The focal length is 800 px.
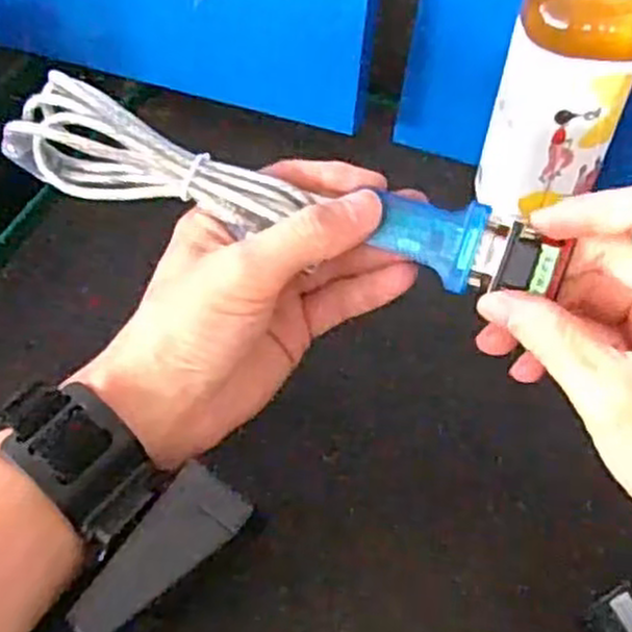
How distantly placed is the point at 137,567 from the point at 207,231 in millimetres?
130

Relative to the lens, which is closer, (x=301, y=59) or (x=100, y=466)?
(x=100, y=466)

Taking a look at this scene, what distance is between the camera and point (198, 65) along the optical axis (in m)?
0.52

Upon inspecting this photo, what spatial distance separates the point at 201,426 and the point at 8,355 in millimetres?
167

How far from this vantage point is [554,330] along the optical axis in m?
0.29

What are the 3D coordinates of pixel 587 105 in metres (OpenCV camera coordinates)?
(0.143, -0.111, 0.415)

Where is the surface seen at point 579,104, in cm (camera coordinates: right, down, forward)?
(13.8, -11.1, 41.6)

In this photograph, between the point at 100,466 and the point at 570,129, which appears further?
the point at 570,129

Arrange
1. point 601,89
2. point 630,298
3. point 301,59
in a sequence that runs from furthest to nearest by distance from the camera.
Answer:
point 301,59 → point 601,89 → point 630,298

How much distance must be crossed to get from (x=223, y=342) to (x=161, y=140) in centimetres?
9.0

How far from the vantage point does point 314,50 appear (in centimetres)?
48.9

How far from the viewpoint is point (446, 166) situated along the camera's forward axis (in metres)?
0.54

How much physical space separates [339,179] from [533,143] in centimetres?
15.6

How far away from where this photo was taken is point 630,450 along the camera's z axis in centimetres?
28.1

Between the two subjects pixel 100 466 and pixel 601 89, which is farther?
pixel 601 89

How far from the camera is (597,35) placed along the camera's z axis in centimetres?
40.3

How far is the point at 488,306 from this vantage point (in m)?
0.31

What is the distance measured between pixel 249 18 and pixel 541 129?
19.4cm

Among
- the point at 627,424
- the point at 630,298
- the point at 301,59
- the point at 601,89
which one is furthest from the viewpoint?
the point at 301,59

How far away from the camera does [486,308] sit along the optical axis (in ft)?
1.00

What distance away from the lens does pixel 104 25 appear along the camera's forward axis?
1.680ft

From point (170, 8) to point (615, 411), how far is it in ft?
1.22

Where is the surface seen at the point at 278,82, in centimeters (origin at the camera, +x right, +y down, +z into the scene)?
(-2.4, -14.9, 50.8)
